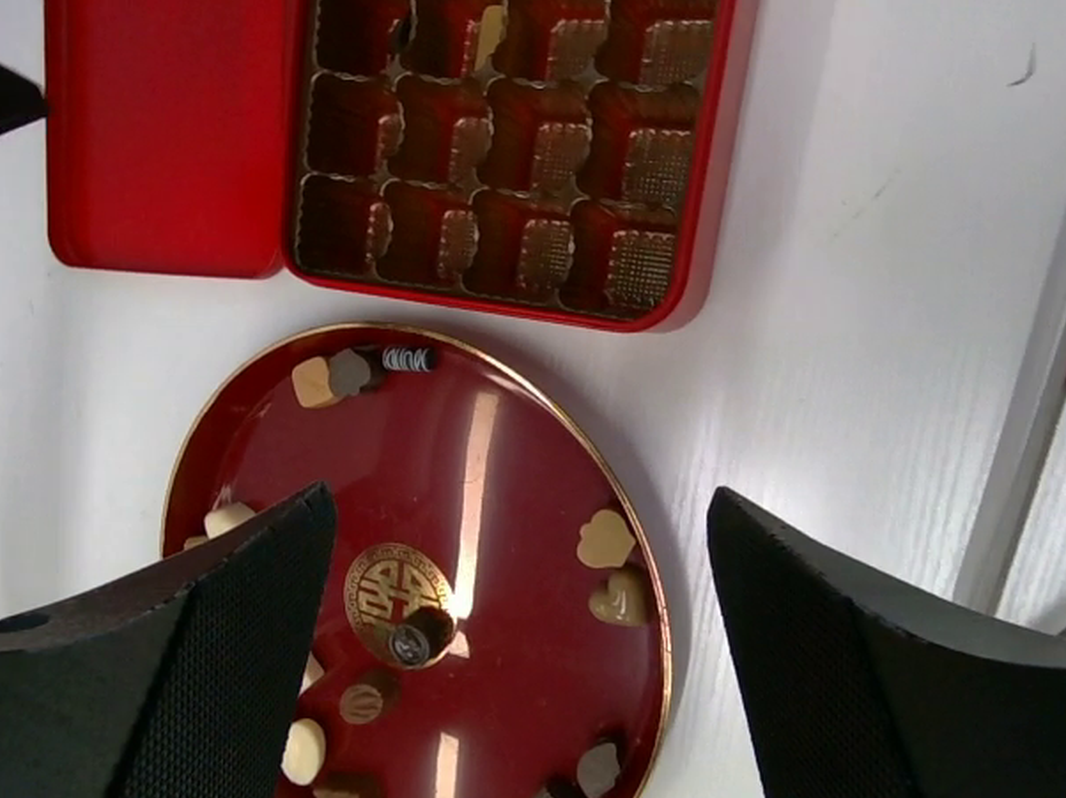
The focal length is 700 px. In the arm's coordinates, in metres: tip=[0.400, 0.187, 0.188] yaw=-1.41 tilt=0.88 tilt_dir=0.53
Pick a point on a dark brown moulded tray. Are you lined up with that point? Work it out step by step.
Dark brown moulded tray: pixel (496, 147)
Spot straight below the gripper: (677, 433)
Gap right in the image ≈ -0.073 m
Gap up in the image ≈ 0.122 m
Image right, in the arm's axes = (cos(yaw), sin(yaw)) = (cos(-1.41), sin(-1.41)) = (0.160, -0.987)
Image up, in the arm's axes = (-sin(yaw), cos(yaw)) = (0.987, 0.160)
Move = gap right * image right + gap up * image up = -0.073 * (0.160, -0.987) + 0.122 * (0.987, 0.160) = (0.109, 0.092) m
Goal = tip + move = (0.400, 0.187) + (0.109, 0.092) = (0.509, 0.279) m
Distance to move = sqrt(0.109^2 + 0.092^2) = 0.143 m
Lined up (within 0.02 m)? 0.143 >= 0.02, so no
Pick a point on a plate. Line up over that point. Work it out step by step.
Plate: pixel (468, 483)
Spot straight below the gripper: (677, 433)
Gap right in the image ≈ -0.102 m
Gap up in the image ≈ -0.029 m
Image right, in the arm's axes = (cos(yaw), sin(yaw)) = (cos(-1.41), sin(-1.41)) = (0.160, -0.987)
Image up, in the arm's axes = (-sin(yaw), cos(yaw)) = (0.987, 0.160)
Move = gap right * image right + gap up * image up = -0.102 * (0.160, -0.987) + (-0.029) * (0.987, 0.160) = (-0.045, 0.096) m
Goal = tip + move = (0.400, 0.187) + (-0.045, 0.096) = (0.355, 0.283) m
Distance to move = sqrt((-0.045)^2 + 0.096^2) = 0.106 m
Lined up to begin with (within 0.02 m)? 0.106 >= 0.02, so no
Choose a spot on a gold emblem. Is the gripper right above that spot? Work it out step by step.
Gold emblem: pixel (393, 581)
Spot straight below the gripper: (677, 433)
Gap right in the image ≈ -0.149 m
Gap up in the image ≈ -0.085 m
Image right, in the arm's axes = (cos(yaw), sin(yaw)) = (cos(-1.41), sin(-1.41)) = (0.160, -0.987)
Image up, in the arm's axes = (-sin(yaw), cos(yaw)) = (0.987, 0.160)
Move = gap right * image right + gap up * image up = -0.149 * (0.160, -0.987) + (-0.085) * (0.987, 0.160) = (-0.108, 0.133) m
Goal = tip + move = (0.400, 0.187) + (-0.108, 0.133) = (0.292, 0.320) m
Distance to move = sqrt((-0.108)^2 + 0.133^2) = 0.171 m
Lined up (within 0.02 m)? 0.171 >= 0.02, so no
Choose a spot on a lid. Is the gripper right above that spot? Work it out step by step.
Lid: pixel (165, 82)
Spot straight below the gripper: (677, 433)
Gap right in the image ≈ -0.295 m
Gap up in the image ≈ 0.191 m
Image right, in the arm's axes = (cos(yaw), sin(yaw)) = (cos(-1.41), sin(-1.41)) = (0.160, -0.987)
Image up, in the arm's axes = (-sin(yaw), cos(yaw)) = (0.987, 0.160)
Move = gap right * image right + gap up * image up = -0.295 * (0.160, -0.987) + 0.191 * (0.987, 0.160) = (0.141, 0.322) m
Goal = tip + move = (0.400, 0.187) + (0.141, 0.322) = (0.541, 0.509) m
Distance to move = sqrt(0.141^2 + 0.322^2) = 0.352 m
Lined up (within 0.02 m)? 0.352 >= 0.02, so no
